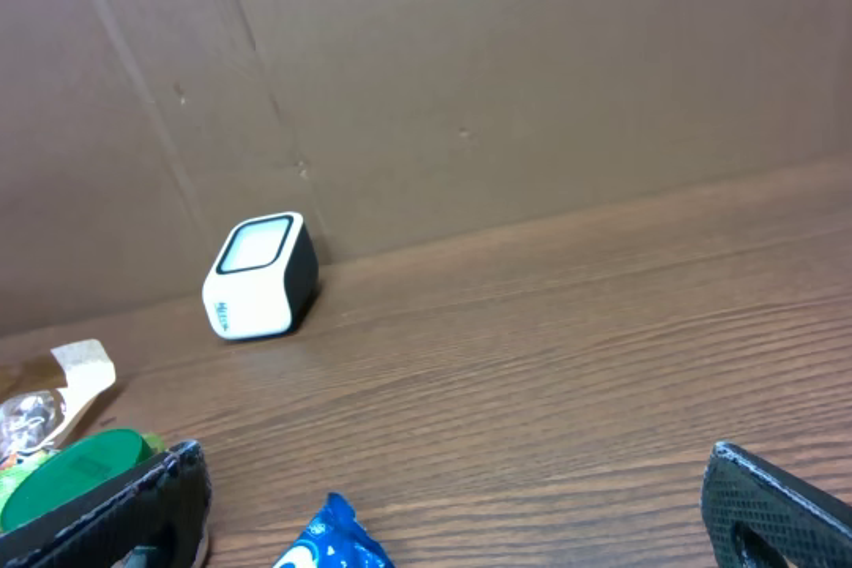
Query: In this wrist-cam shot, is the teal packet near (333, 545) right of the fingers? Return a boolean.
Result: False
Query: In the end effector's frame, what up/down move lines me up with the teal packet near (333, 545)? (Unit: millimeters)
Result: Down: 147 mm.
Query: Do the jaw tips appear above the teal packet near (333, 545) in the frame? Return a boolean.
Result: True.
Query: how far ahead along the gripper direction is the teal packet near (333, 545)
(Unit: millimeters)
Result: Approximately 99 mm.
